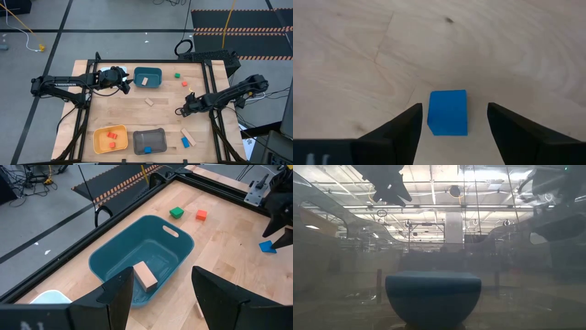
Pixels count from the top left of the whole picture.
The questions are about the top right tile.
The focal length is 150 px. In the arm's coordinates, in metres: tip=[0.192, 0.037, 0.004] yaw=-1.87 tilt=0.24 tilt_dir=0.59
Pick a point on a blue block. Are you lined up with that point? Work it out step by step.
Blue block: pixel (448, 113)
Going straight down, the gripper lands at: (454, 107)
Gap right in the image ≈ -0.004 m
Gap up in the image ≈ -0.004 m
Image right, in the arm's axes = (cos(yaw), sin(yaw)) = (cos(-1.87), sin(-1.87)) = (-0.295, -0.956)
Image up, in the arm's axes = (-sin(yaw), cos(yaw)) = (0.956, -0.295)
Move = gap right × image right + gap up × image up = -0.004 × (-0.295, -0.956) + (-0.004) × (0.956, -0.295) = (-0.003, 0.005) m
New position = tip + move = (0.192, 0.037) + (-0.003, 0.005) = (0.189, 0.042) m
Distance to move = √((-0.003)² + 0.005²) = 0.006 m
Lined up (within 0.02 m)? 0.006 < 0.02, so yes
